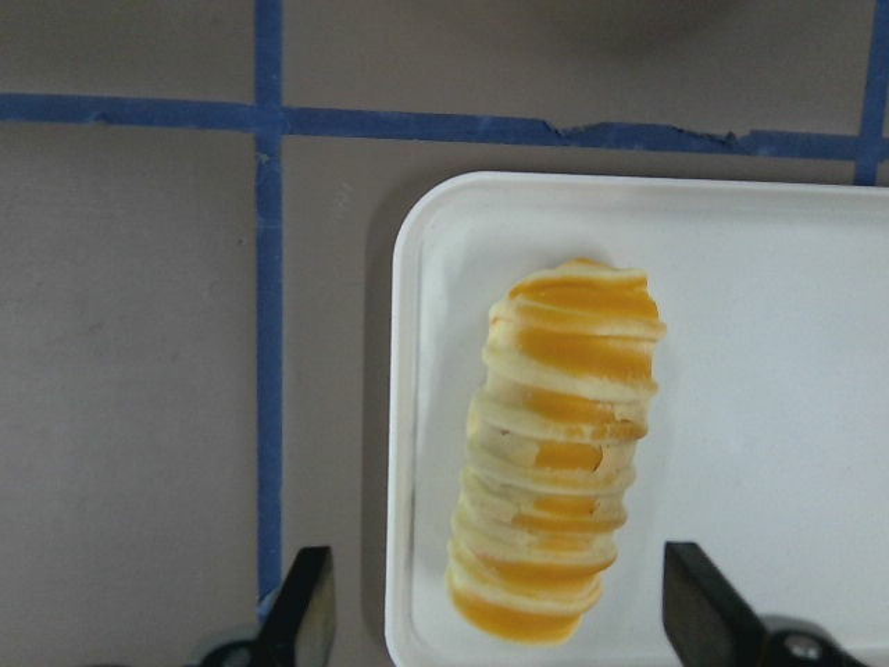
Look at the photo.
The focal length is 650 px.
From the fingertips, the distance to the plate @ (764, 452) comes to 17 cm.
